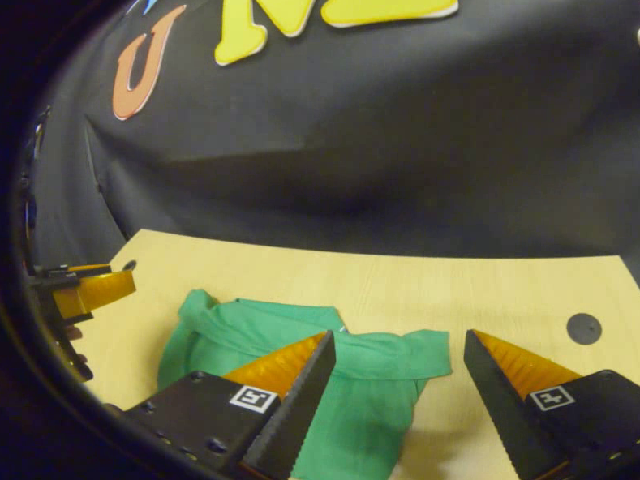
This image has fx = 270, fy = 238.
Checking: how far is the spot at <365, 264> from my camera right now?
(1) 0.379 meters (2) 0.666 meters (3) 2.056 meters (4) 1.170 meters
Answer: (1)
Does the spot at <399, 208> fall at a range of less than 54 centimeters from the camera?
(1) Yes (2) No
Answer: (1)
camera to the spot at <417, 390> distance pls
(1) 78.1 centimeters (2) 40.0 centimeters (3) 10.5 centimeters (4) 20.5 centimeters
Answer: (4)
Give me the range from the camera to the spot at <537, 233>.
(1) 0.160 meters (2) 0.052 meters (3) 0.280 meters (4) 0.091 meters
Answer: (3)
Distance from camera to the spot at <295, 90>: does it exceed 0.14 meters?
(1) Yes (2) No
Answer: (1)
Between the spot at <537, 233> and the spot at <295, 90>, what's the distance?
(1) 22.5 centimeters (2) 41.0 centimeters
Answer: (2)
